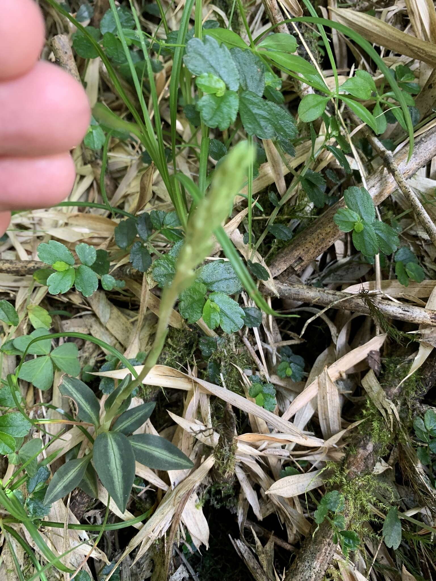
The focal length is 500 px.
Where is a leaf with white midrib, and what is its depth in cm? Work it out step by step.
Pixel: (115, 465)
Endpoints: (109, 432), (124, 511)
Apparent span = sqrt((124 - 109)^2 + (511 - 432)^2) = 80 px
True span: about 3.4 cm
Distance from the camera = focal length * true span / apparent span = 500 * 3.4 / 80 = 21.2 cm
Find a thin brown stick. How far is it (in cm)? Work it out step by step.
Pixel: (65, 55)
Endpoints: (56, 34), (79, 82)
Apparent span = sqrt((79 - 56)^2 + (82 - 34)^2) = 53 px
True span: about 3.0 cm
Distance from the camera = focal length * true span / apparent span = 500 * 3.0 / 53 = 28.3 cm
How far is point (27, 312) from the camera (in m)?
0.278
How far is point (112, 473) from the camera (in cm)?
21.3
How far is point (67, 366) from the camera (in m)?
0.264
